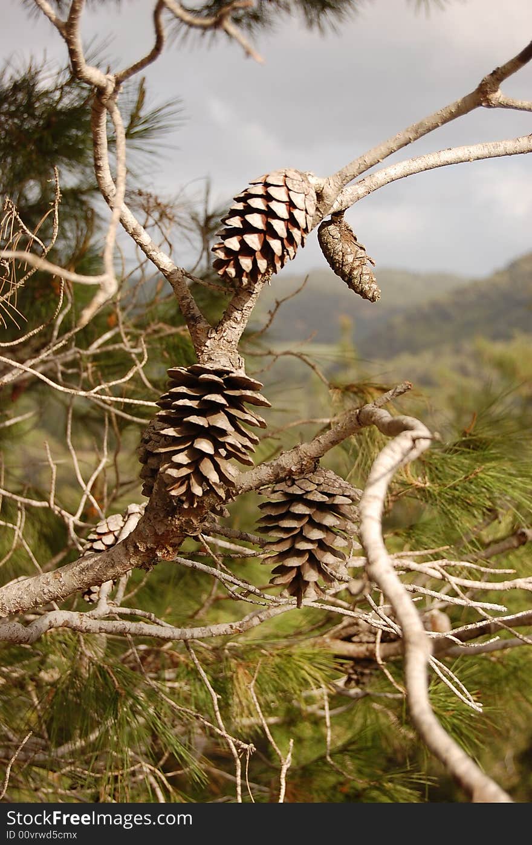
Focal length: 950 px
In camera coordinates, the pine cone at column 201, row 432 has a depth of 55.4 centimeters.
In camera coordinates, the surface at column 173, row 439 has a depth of 55.9 centimeters.
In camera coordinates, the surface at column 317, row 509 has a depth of 59.3 centimeters.
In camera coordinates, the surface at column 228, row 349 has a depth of 58.5 centimeters.
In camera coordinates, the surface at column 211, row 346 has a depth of 58.3 centimeters.
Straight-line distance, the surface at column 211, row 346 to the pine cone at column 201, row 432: 6.0 centimeters.
